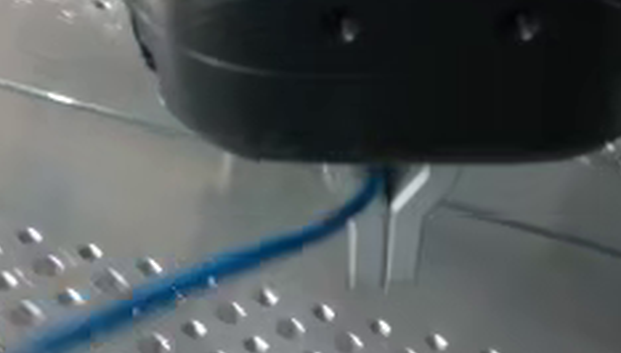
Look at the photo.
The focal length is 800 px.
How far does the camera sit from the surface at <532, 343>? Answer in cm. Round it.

Roughly 28 cm.

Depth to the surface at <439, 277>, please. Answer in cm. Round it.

Roughly 30 cm.

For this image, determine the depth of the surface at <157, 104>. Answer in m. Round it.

Roughly 0.33 m.

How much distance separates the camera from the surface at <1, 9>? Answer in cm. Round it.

Roughly 35 cm.

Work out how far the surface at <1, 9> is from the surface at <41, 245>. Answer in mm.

Roughly 135 mm.

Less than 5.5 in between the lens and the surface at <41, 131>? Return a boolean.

False

